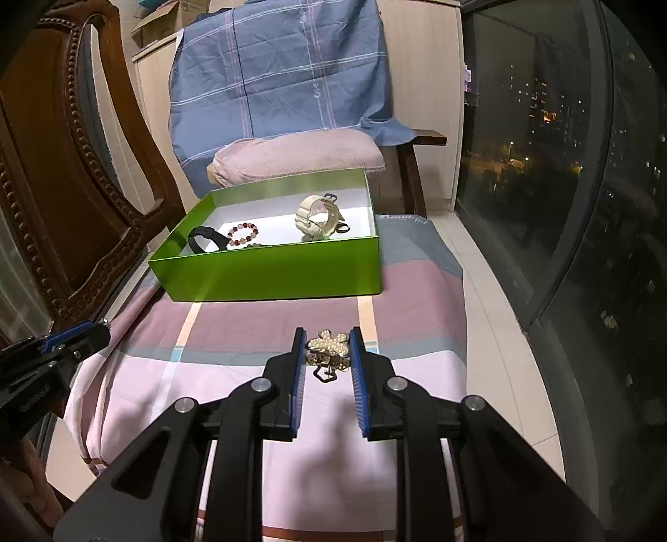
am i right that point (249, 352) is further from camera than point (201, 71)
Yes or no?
No.

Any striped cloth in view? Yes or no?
Yes.

